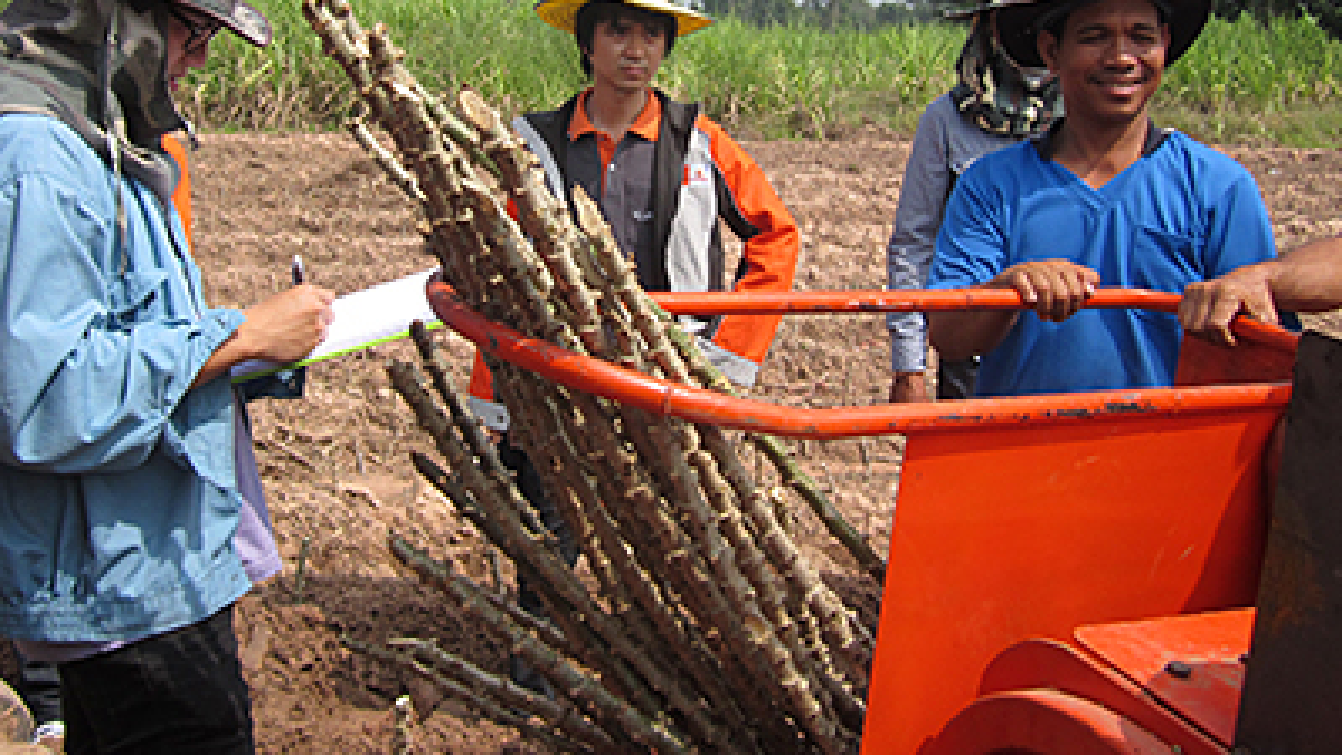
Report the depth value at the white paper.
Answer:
1.89 m.
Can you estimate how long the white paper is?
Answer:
0.31 m.
